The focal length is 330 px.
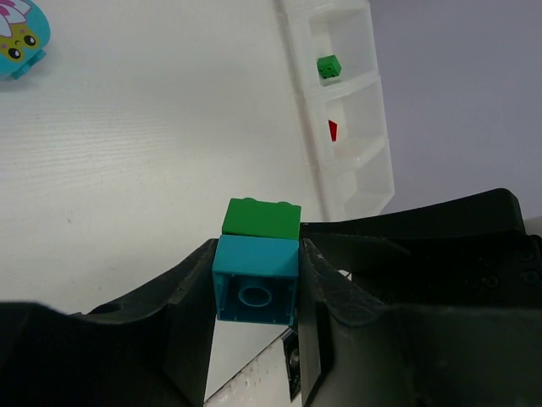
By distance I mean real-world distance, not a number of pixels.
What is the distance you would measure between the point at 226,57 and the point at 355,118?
0.324 meters

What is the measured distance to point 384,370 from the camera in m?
0.042

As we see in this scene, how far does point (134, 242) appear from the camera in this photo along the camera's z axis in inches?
12.90

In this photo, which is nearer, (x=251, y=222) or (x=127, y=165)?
(x=251, y=222)

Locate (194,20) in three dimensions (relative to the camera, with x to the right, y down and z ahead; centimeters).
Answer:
(-8.3, -21.3, 37.3)

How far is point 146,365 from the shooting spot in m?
0.060

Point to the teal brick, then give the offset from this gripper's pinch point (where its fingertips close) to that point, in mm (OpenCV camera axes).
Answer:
(255, 273), offset (1, 7, -29)

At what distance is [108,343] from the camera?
49mm

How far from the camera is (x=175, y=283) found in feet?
0.303

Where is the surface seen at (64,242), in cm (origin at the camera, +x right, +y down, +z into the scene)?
(-17.2, 2.9, 27.8)

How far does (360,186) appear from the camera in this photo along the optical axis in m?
0.706

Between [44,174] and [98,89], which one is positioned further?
[98,89]

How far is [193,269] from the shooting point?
0.105 meters

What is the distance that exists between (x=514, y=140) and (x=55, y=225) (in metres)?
0.710

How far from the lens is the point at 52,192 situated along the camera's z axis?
0.885 feet

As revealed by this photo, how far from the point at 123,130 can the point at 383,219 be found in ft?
0.854

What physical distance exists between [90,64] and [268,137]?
0.252 meters

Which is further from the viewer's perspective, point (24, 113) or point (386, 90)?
point (386, 90)
